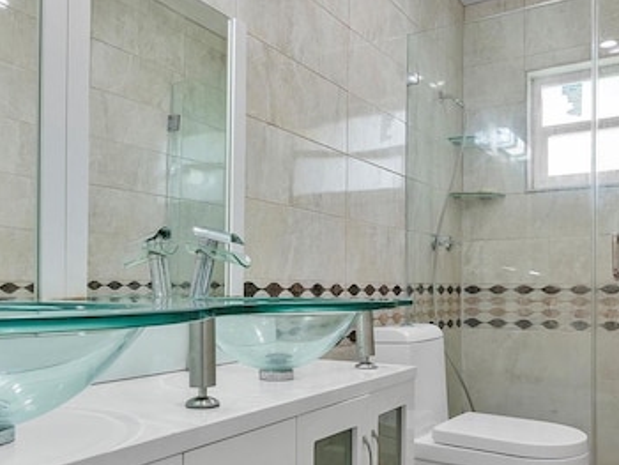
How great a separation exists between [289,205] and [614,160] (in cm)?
162

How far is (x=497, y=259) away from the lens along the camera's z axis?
3.11 m

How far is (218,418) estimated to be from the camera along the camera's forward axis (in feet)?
3.29

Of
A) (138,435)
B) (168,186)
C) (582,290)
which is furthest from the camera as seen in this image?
(582,290)

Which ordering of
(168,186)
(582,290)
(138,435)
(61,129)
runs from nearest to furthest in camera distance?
(138,435)
(61,129)
(168,186)
(582,290)

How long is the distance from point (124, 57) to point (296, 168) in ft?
2.41

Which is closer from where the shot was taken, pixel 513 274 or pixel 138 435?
pixel 138 435

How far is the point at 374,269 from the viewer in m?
2.52

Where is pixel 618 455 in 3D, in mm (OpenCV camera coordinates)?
(1288, 934, 2677)

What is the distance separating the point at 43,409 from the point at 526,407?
259cm

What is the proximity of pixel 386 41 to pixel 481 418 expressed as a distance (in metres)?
1.56

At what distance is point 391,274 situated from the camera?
2.66 metres

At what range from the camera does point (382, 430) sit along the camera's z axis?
155 centimetres

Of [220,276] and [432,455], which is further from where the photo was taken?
[432,455]

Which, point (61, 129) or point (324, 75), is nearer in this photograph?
point (61, 129)

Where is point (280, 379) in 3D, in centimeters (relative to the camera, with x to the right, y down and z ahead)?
(-7, 33, 144)

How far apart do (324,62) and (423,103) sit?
34.1 inches

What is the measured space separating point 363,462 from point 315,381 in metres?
0.21

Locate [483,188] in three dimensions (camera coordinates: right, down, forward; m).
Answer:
(0.83, -0.21, 3.16)

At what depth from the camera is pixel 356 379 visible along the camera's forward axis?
146 cm

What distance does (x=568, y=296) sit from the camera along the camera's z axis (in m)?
2.90

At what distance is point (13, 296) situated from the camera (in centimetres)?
117

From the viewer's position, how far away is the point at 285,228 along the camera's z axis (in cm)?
201
